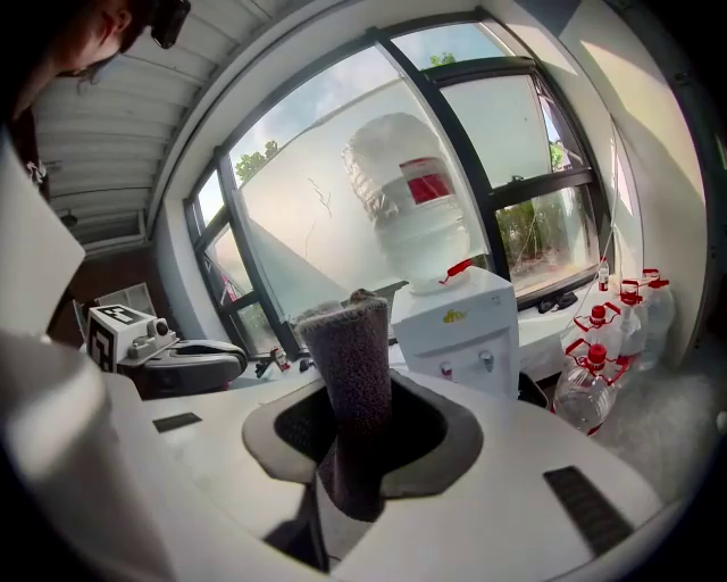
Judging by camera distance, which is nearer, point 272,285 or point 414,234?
point 414,234

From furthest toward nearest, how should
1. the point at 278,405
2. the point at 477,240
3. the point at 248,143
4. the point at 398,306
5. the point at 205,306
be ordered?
the point at 205,306
the point at 248,143
the point at 477,240
the point at 398,306
the point at 278,405

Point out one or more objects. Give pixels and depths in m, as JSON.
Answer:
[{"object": "dark grey cloth", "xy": [356, 392], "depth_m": 0.069}]

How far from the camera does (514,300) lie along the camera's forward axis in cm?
32.3

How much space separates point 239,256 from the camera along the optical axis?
1510mm

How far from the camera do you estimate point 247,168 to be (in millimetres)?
1151

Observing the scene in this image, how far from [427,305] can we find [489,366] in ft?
0.754

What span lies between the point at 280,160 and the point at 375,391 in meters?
1.546

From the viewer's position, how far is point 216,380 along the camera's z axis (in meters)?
0.126

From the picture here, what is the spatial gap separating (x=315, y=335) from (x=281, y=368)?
1.560m

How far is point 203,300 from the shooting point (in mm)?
1574

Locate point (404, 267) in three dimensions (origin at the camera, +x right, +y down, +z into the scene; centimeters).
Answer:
(9.9, -4.9, 42.0)

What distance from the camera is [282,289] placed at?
139.1 centimetres

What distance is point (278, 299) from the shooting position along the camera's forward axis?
143.6 centimetres

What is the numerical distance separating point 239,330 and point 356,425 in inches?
96.20

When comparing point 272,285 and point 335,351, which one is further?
point 272,285

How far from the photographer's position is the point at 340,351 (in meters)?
0.067

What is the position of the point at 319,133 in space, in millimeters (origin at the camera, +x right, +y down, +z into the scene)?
(-306, -1043, 920)
